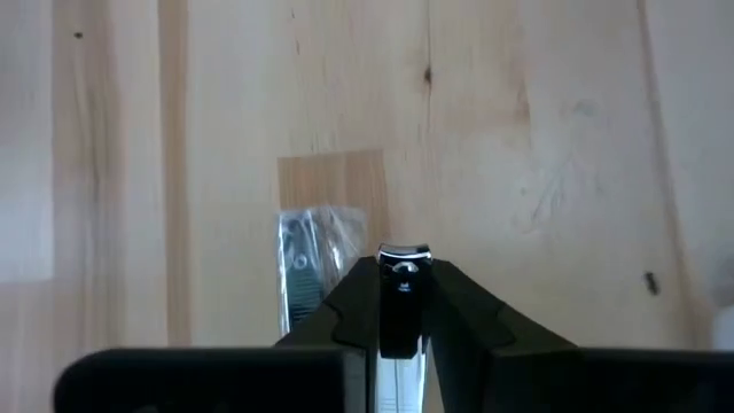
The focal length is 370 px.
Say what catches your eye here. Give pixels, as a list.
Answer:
- clear crinkly packet [307,270]

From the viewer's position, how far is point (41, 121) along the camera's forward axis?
0.141m

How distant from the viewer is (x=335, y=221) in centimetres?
12.8

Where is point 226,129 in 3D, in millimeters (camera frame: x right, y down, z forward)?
(-52, -29, 135)

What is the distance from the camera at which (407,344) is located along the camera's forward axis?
9.7cm

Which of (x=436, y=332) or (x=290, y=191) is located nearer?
(x=436, y=332)

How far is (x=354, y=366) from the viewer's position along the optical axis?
4.4 cm

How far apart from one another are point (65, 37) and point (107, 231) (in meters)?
0.078

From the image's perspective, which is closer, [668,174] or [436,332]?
[436,332]

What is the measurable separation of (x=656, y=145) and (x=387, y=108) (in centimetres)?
9.1

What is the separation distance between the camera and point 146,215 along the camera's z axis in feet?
0.440

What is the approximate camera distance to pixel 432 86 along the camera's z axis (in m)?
0.130

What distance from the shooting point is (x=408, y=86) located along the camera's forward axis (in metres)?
0.131

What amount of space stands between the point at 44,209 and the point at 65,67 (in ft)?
0.181

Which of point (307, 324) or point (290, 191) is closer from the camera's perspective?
point (307, 324)

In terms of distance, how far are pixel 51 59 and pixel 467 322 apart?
178 millimetres

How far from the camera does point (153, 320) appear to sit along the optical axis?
0.131m

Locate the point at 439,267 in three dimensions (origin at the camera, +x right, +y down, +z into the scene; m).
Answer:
(0.019, 0.016, 0.097)
